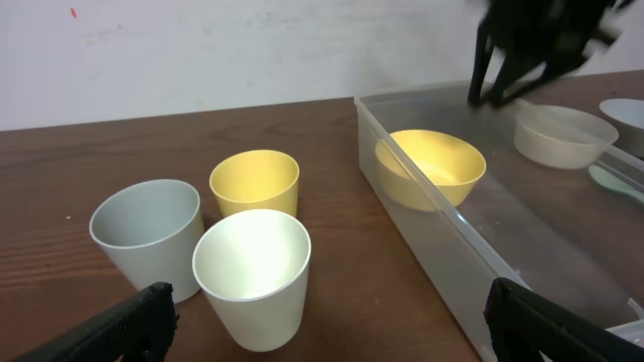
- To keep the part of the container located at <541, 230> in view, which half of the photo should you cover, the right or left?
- left
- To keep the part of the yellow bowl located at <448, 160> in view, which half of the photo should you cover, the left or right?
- left
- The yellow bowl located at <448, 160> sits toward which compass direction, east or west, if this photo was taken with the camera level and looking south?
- west
